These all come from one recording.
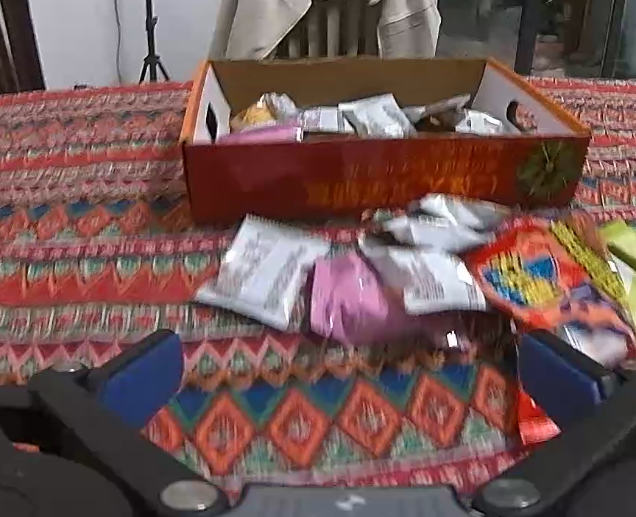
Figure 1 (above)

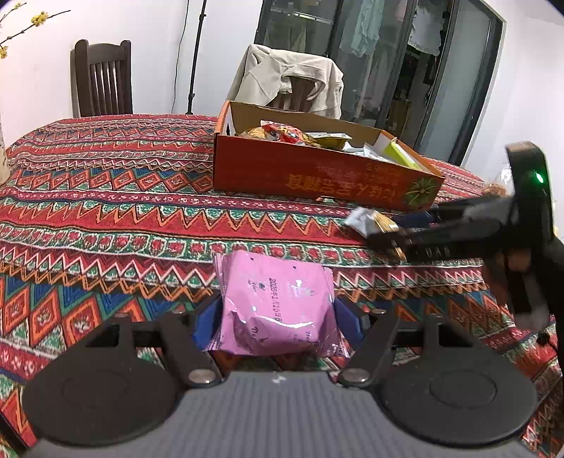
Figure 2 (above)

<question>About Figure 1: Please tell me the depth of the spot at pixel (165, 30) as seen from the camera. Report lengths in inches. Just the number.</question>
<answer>66.4</answer>
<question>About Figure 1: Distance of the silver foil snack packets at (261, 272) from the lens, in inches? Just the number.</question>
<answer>13.4</answer>
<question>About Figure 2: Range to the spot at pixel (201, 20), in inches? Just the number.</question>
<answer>45.0</answer>
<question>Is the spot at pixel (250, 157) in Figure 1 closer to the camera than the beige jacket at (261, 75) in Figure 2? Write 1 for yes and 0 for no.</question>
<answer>1</answer>
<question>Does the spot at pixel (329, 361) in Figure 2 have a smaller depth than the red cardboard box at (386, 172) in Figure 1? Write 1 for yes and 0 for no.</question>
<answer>1</answer>
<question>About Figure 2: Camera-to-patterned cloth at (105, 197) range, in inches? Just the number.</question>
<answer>9.6</answer>
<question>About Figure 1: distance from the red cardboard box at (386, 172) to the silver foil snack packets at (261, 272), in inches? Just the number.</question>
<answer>4.8</answer>
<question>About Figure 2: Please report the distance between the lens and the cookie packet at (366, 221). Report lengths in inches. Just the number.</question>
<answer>10.6</answer>
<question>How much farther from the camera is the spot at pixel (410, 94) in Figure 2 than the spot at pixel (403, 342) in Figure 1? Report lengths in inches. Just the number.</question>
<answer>107.4</answer>
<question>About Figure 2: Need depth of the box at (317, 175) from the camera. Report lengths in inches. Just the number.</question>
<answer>11.7</answer>
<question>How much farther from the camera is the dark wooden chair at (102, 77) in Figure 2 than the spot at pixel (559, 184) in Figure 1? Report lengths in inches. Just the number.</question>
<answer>7.6</answer>
